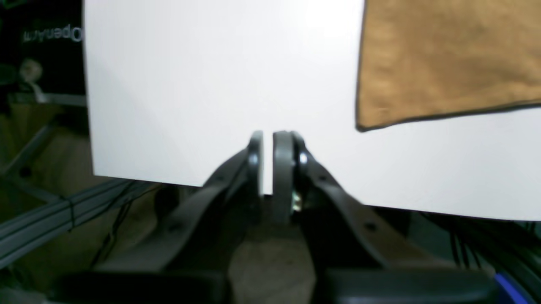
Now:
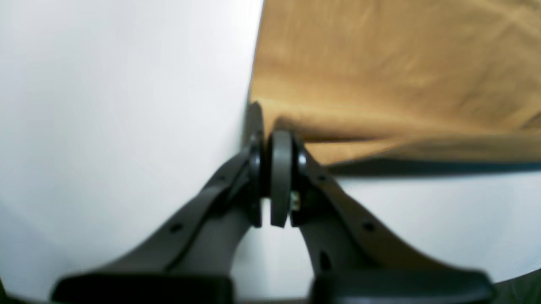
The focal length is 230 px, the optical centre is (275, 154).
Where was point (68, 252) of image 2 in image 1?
[153, 122]
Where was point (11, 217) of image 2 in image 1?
[113, 85]
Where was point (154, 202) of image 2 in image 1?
[225, 76]
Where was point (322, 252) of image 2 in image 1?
on the gripper
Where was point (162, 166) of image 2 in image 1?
[234, 38]
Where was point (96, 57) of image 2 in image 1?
out of view
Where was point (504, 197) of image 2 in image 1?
out of view
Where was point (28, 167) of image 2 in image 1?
[127, 39]
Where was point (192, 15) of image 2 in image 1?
out of view
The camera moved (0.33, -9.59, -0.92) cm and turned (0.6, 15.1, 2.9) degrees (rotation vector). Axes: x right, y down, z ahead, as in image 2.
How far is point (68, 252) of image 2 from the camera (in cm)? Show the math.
In image 1: (153, 122)
Lens distortion: small
With the camera's turn undone = (153, 122) rotated by (-0.6, -15.1, -2.9) degrees = (59, 127)
Disparity in y = 127 - 252 = -125 px
Pixels from centre = 127 - 154 = -27 px
Depth = (focal length * move down - pixels from centre * move ahead) / disparity = (230 * (-9.59) - (-27) * (-0.92)) / (-125) = (-2205.7 - 24.84) / (-125) = -2230.54 / (-125) = 17.8 cm
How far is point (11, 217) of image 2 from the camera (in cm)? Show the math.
In image 1: (113, 85)
Lens distortion: too large to triangulate
Depth by eye ≈ 16.4 cm
